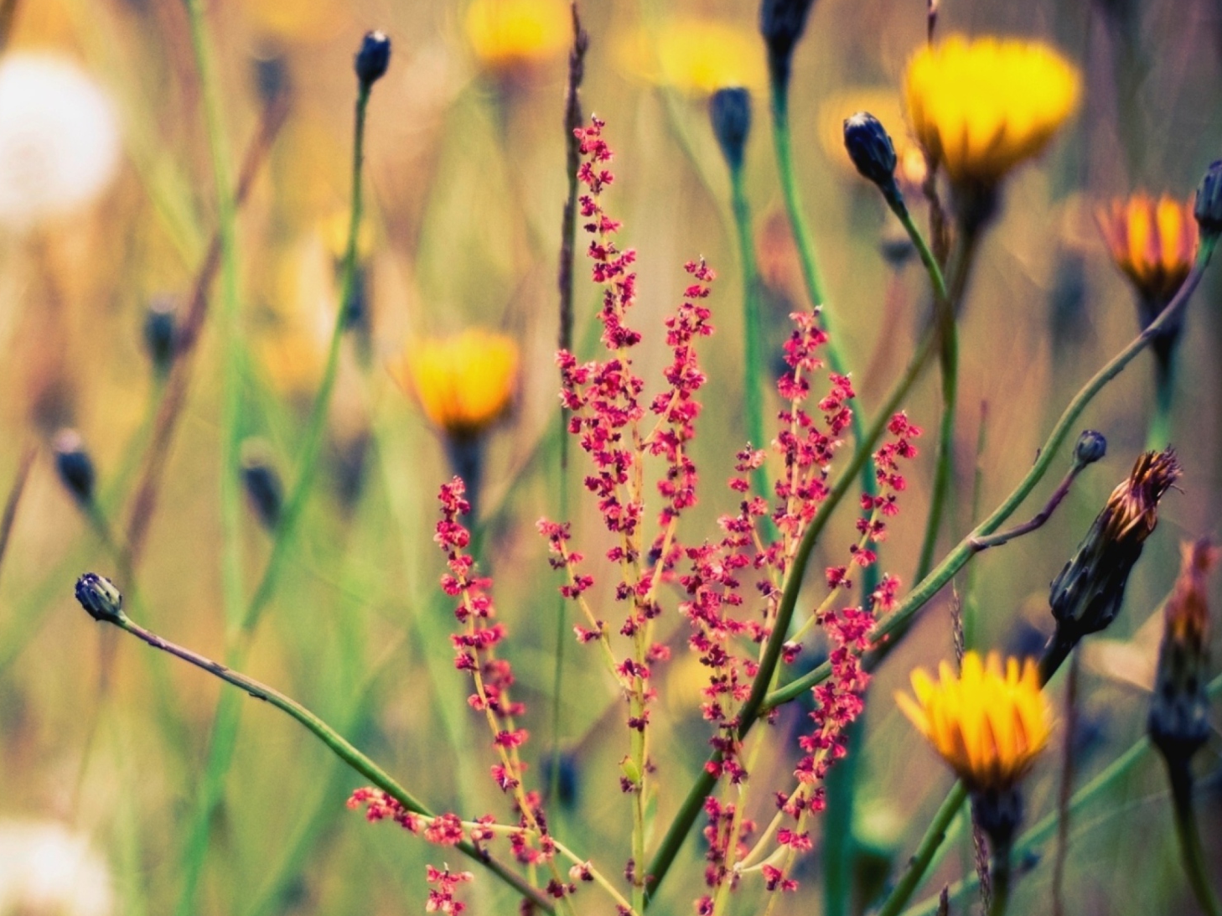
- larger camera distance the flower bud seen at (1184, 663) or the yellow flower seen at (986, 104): yellow flower
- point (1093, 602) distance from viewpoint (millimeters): 271
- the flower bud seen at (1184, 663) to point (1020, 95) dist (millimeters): 99
